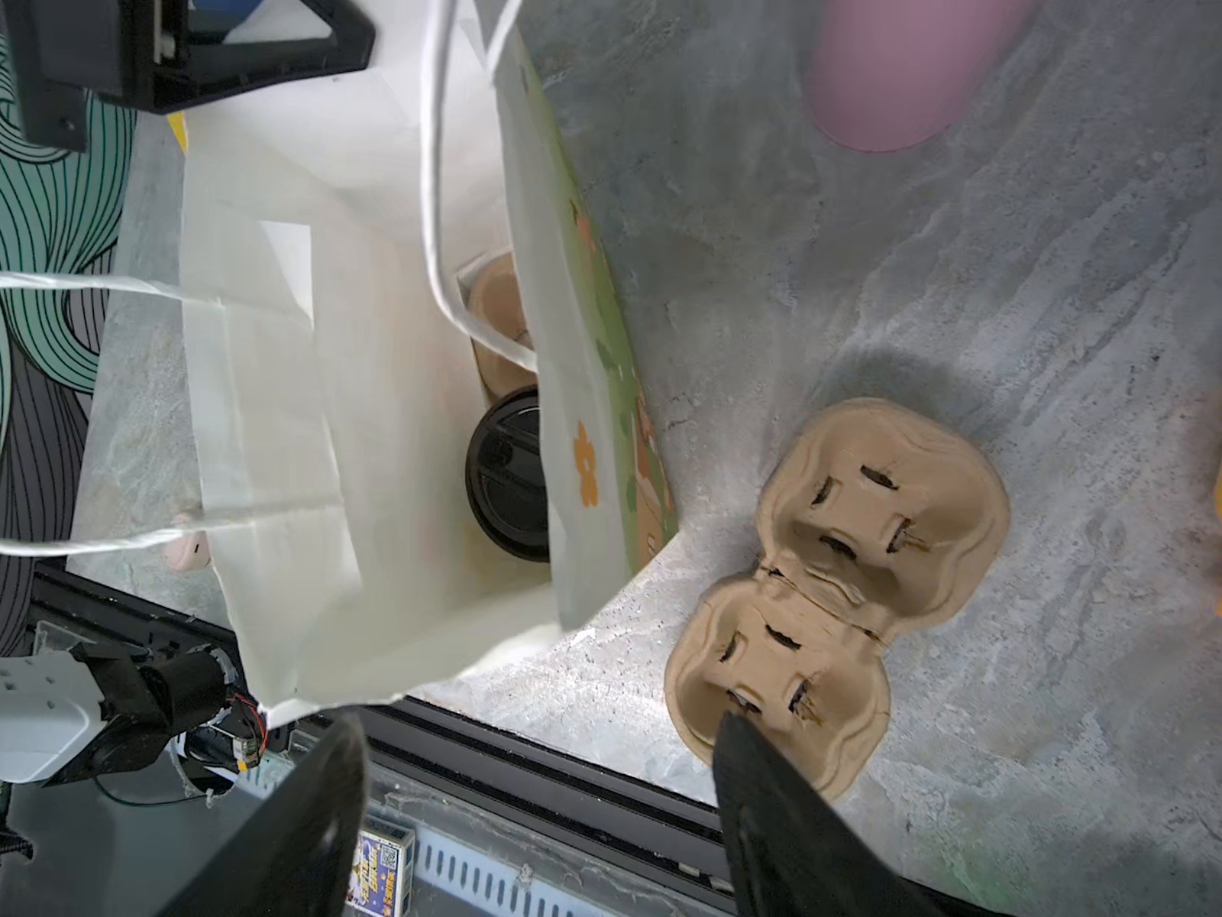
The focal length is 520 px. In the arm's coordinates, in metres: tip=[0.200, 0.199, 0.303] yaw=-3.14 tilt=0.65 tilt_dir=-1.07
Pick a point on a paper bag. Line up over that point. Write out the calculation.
Paper bag: at (311, 166)
Going straight down, the gripper lands at: (673, 563)
Offset right in the picture ≈ -0.133 m
Offset up in the picture ≈ 0.179 m
Picture right, in the arm's axes = (cos(yaw), sin(yaw)) = (cos(-3.14), sin(-3.14)) = (-1.000, -0.002)
Picture up, in the arm's axes = (-sin(yaw), cos(yaw)) = (0.002, -1.000)
Move = offset right × picture right + offset up × picture up = -0.133 × (-1.000, -0.002) + 0.179 × (0.002, -1.000) = (0.133, -0.179) m
Goal = tip + move = (0.200, 0.199) + (0.133, -0.179) = (0.333, 0.020) m
Length of the move = √(0.133² + (-0.179)²) = 0.223 m
Lined up to begin with (within 0.02 m)? 0.223 ≥ 0.02, so no
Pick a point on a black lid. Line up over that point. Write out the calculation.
Black lid: at (504, 482)
Going straight down, the gripper lands at: (673, 563)
Offset right in the picture ≈ -0.072 m
Offset up in the picture ≈ 0.051 m
Picture right, in the arm's axes = (cos(yaw), sin(yaw)) = (cos(-3.14), sin(-3.14)) = (-1.000, -0.002)
Picture up, in the arm's axes = (-sin(yaw), cos(yaw)) = (0.002, -1.000)
Move = offset right × picture right + offset up × picture up = -0.072 × (-1.000, -0.002) + 0.051 × (0.002, -1.000) = (0.072, -0.051) m
Goal = tip + move = (0.200, 0.199) + (0.072, -0.051) = (0.272, 0.148) m
Length of the move = √(0.072² + (-0.051)²) = 0.088 m
Lined up to begin with (within 0.02 m)? 0.088 ≥ 0.02, so no
